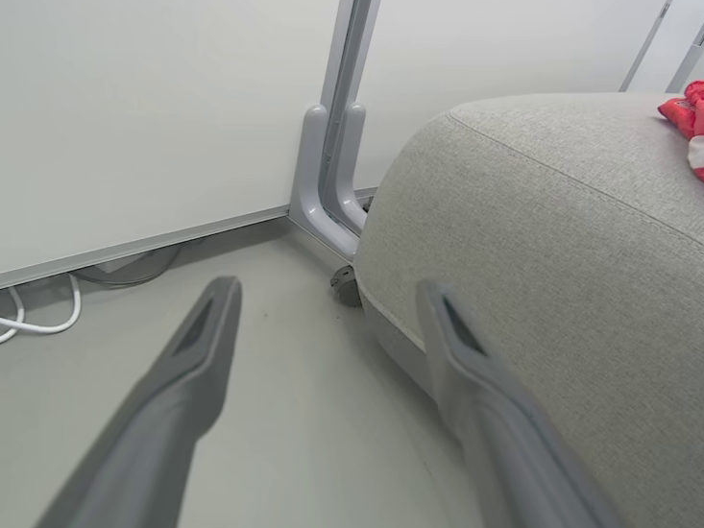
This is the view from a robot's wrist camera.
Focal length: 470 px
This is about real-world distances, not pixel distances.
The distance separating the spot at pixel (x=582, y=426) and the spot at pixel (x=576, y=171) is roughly twenty centimetres.
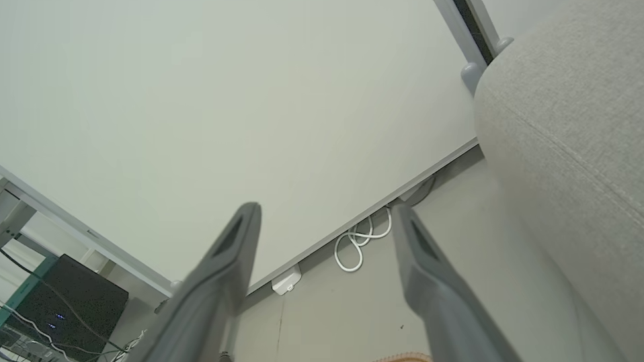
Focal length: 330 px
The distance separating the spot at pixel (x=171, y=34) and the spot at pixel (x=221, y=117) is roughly eighteen centimetres.
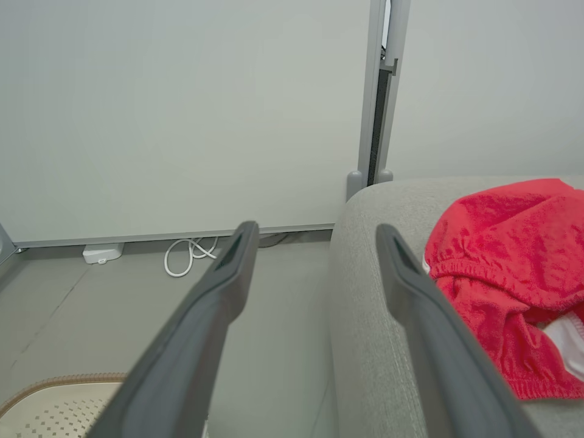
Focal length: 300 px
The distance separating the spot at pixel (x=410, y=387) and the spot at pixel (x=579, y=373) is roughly eleven centimetres.
